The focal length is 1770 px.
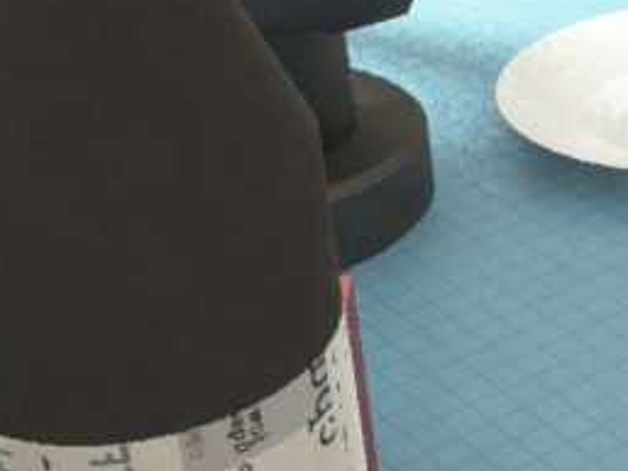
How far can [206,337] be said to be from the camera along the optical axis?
30.3 centimetres

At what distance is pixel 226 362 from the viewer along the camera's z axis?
307mm

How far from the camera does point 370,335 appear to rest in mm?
609

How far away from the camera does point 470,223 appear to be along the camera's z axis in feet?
2.194

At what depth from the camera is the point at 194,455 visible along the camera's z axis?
12.29 inches
